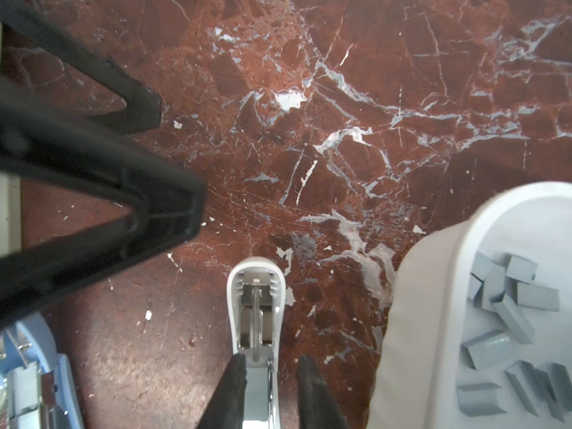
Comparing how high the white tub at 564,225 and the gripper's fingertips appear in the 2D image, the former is higher.
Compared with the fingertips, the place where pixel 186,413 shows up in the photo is lower.
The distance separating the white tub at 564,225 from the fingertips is 157 millimetres.
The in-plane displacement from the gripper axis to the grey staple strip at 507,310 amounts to 142 millimetres right and 21 millimetres down.
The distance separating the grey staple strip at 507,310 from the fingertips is 151 millimetres.
